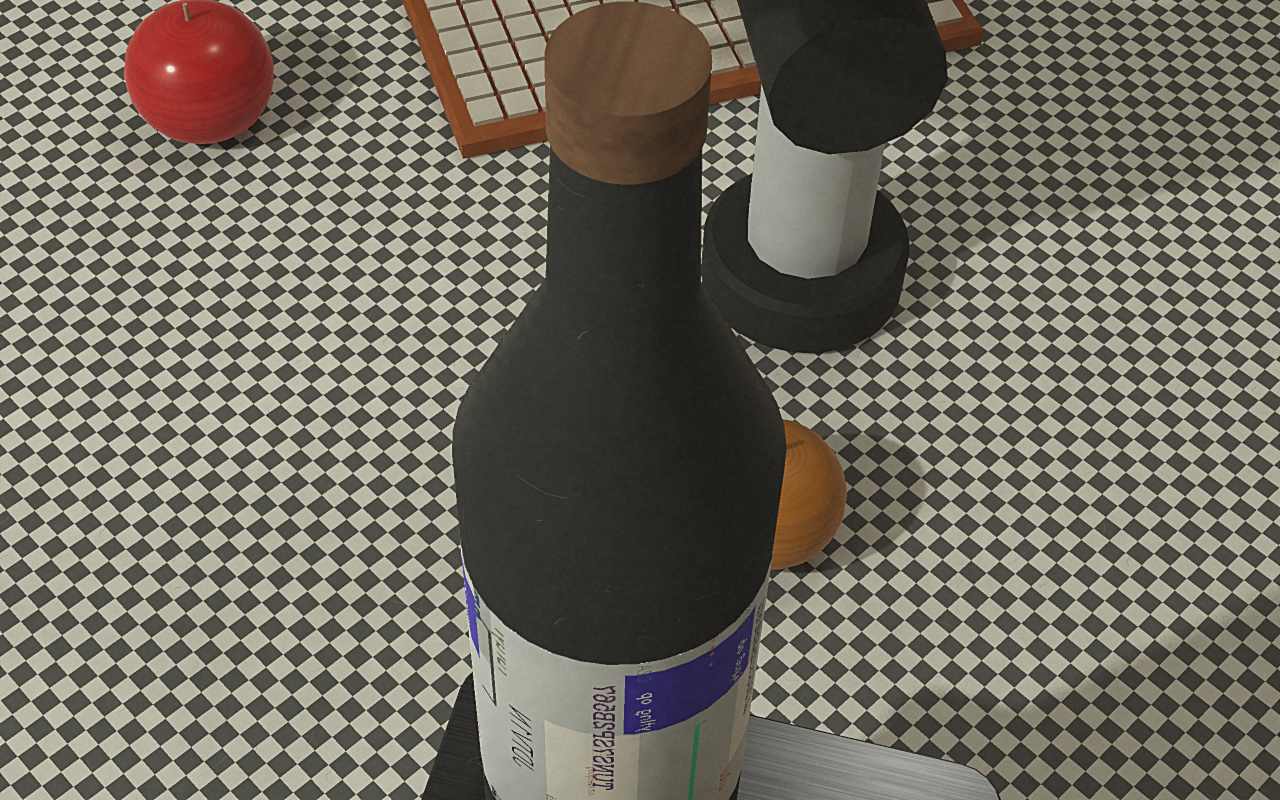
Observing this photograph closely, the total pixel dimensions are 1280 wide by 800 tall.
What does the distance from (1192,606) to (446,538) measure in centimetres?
33.5

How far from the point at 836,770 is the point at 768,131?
35.3cm

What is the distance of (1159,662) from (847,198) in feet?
0.815

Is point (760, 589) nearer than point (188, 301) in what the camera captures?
Yes

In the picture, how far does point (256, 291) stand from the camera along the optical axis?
93.0cm

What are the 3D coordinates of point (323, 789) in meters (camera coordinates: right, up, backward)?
(-0.130, -0.160, -0.768)

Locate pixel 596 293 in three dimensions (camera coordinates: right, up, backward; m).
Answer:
(-0.008, 0.021, -0.362)

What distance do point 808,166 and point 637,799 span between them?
0.417 meters

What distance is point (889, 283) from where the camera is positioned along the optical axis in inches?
35.40

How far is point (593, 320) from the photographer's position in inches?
14.50

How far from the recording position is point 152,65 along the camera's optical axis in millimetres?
941

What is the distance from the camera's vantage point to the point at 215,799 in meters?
0.764

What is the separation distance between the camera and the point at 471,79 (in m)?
1.002

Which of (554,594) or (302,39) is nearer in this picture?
(554,594)

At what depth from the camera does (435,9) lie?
3.411ft

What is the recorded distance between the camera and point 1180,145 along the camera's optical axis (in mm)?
1008

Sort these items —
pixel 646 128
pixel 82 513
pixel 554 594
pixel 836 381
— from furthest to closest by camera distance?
pixel 836 381 → pixel 82 513 → pixel 554 594 → pixel 646 128
